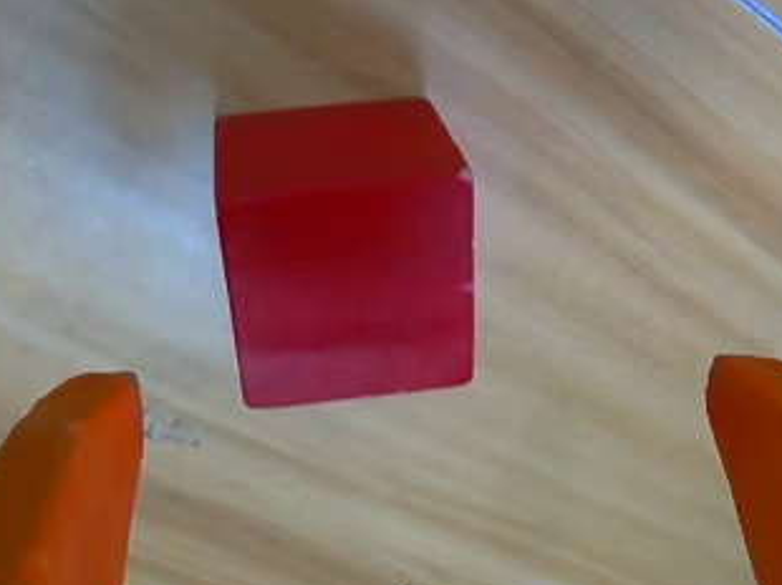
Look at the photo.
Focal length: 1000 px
Input: Hey, how wide's the small matte red cube near x=346, y=200? In centimeters, please.
Output: 3.9 centimeters.
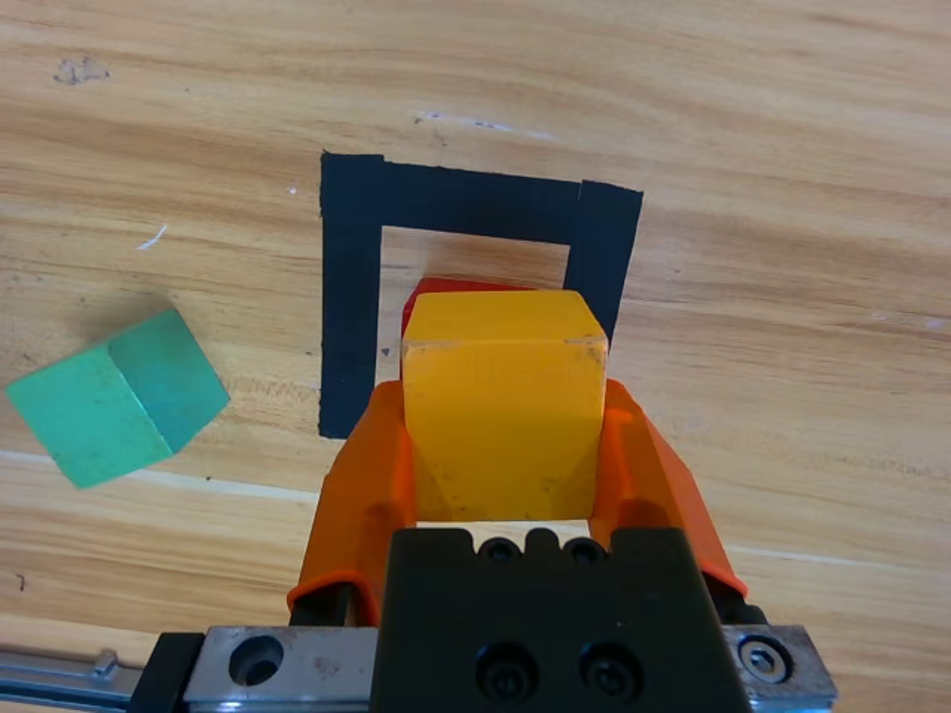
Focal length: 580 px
Input: Hey, how wide's the rectangular block near x=502, y=367? In centimeters, please.
Output: 4.0 centimeters.
